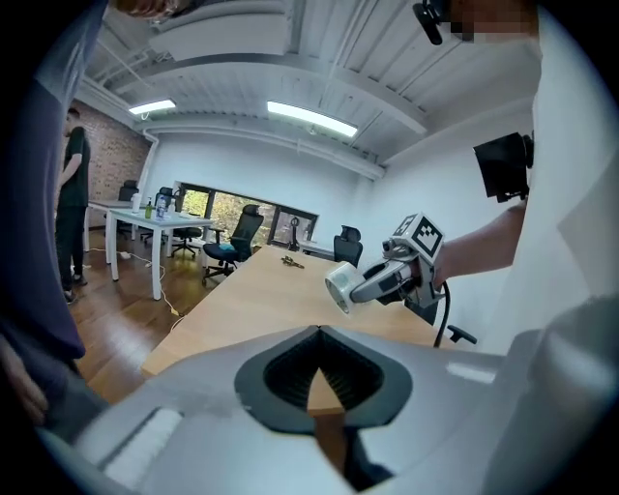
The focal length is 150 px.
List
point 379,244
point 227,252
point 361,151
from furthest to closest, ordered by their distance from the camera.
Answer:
point 361,151
point 379,244
point 227,252

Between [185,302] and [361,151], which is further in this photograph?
[361,151]

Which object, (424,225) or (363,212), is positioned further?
(363,212)

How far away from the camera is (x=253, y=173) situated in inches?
108.96

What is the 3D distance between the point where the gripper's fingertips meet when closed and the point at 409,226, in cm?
21.0

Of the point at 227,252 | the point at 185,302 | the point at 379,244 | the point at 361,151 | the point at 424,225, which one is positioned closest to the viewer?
the point at 424,225

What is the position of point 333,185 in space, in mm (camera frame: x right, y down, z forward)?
(441, -1379, 2996)

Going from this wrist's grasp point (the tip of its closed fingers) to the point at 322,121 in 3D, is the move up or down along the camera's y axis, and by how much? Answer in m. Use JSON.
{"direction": "up", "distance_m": 1.612}

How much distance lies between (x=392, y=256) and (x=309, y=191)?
3009mm

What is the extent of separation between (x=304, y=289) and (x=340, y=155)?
8.403 ft

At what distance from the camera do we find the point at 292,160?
278.7 centimetres

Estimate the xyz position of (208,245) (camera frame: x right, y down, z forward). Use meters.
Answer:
(-1.409, -0.048, 1.729)

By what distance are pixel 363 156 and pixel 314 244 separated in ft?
7.069

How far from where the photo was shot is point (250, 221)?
196.4cm

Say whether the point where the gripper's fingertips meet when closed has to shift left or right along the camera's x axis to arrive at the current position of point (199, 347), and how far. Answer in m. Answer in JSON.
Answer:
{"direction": "left", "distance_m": 0.224}

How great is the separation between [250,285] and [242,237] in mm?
1660

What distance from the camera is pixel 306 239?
328.6 cm

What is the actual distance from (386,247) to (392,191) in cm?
235.3

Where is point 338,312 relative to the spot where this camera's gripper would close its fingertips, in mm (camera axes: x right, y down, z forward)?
(85, 176, 383)

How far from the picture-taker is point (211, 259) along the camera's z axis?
217.9 centimetres

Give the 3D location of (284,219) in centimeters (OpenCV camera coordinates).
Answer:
(-62.3, -64.2, 318.4)

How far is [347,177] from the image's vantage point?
2982 mm

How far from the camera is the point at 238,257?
70.77 inches

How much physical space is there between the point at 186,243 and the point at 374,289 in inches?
129.82

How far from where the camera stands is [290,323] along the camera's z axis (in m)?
0.373

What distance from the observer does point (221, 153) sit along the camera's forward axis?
2.551 metres

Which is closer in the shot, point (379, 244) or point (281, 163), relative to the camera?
point (379, 244)
